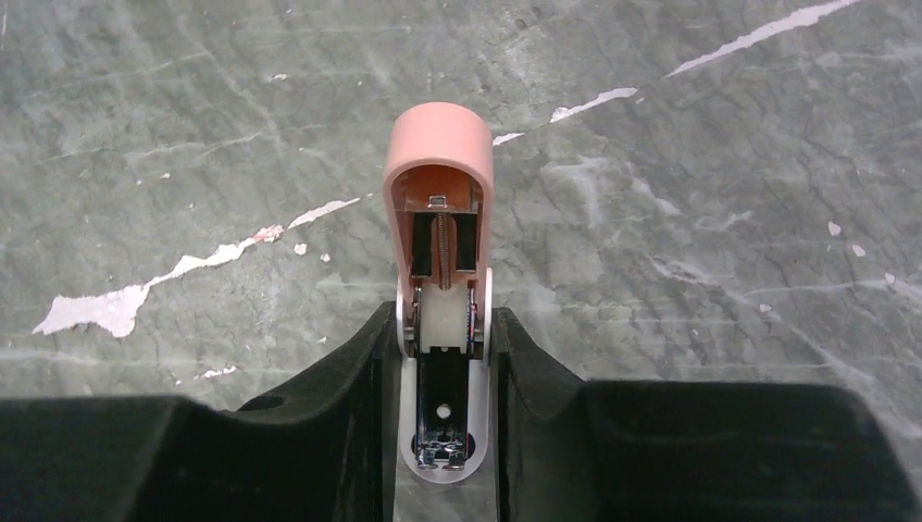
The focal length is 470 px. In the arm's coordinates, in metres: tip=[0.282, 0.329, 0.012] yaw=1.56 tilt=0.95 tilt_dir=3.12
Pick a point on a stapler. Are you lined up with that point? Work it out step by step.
Stapler: at (439, 388)
Going straight down, the gripper lands at: (451, 317)
Gap right in the picture ≈ -0.003 m
Gap up in the picture ≈ -0.019 m
Picture right, in the arm's axes = (cos(yaw), sin(yaw)) = (cos(1.56), sin(1.56)) = (0.011, 1.000)
Picture up, in the arm's axes = (-sin(yaw), cos(yaw)) = (-1.000, 0.011)
Move = gap right · picture right + gap up · picture up = -0.003 · (0.011, 1.000) + (-0.019) · (-1.000, 0.011) = (0.019, -0.003) m
Goal = tip + move = (0.282, 0.329) + (0.019, -0.003) = (0.301, 0.326) m
Length of the move = √(0.019² + (-0.003)²) = 0.019 m
Lined up (within 0.02 m)? 0.019 < 0.02, so yes
